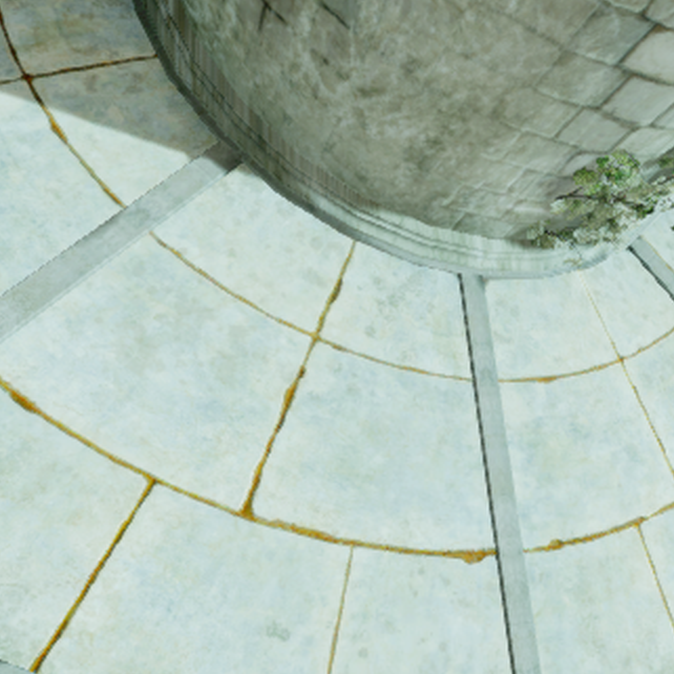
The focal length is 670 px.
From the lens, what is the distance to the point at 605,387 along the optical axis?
6039 millimetres

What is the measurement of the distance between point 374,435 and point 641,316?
3.17 metres

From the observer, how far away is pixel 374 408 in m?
5.40

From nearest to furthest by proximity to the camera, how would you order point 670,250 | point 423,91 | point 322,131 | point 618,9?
point 618,9 → point 423,91 → point 322,131 → point 670,250

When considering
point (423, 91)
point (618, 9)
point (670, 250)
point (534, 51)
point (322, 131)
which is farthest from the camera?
point (670, 250)

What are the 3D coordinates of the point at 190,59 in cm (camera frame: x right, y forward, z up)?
(-116, 587, 230)

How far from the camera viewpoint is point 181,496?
15.9 feet

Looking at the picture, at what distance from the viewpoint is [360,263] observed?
19.0 ft

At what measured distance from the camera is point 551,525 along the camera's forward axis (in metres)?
5.44

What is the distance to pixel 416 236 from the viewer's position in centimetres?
587

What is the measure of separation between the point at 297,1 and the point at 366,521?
3690mm

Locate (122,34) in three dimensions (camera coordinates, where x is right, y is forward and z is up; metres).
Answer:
(-1.70, 5.94, 2.50)

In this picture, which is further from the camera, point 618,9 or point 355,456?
point 355,456

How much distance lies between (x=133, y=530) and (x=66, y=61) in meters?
3.64

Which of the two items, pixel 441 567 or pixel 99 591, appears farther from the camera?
pixel 441 567

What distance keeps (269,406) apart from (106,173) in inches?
85.4

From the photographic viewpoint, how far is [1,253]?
5.11 meters

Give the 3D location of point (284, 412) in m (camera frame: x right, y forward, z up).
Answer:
(-0.35, 5.22, -0.57)

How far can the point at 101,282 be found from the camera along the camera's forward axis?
5.21 m

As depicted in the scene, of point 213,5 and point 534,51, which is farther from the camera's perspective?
point 213,5

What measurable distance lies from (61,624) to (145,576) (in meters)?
0.50

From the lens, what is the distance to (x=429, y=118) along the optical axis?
472cm

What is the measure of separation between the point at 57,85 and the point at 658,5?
444 cm
